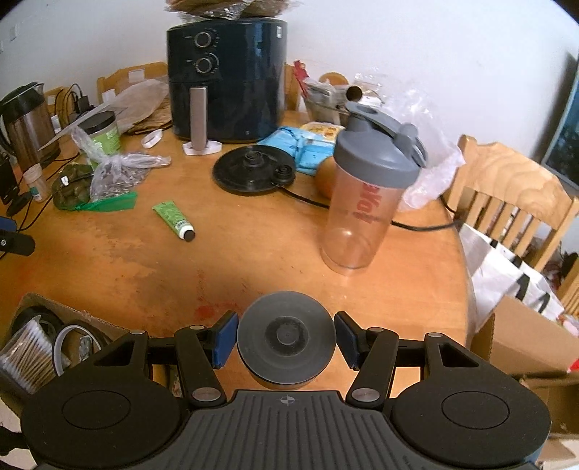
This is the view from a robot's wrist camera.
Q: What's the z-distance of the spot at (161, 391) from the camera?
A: About 5.4 cm from the camera.
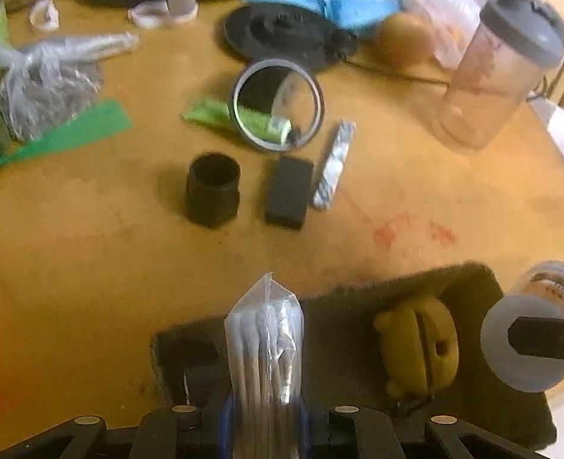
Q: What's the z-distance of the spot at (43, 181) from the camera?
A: About 34.2 cm from the camera.
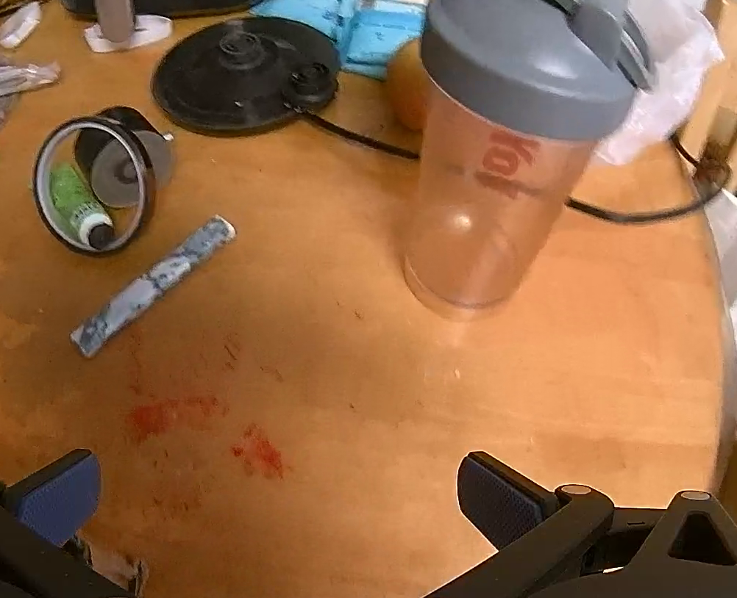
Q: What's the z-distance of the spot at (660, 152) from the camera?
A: About 43.0 cm from the camera.
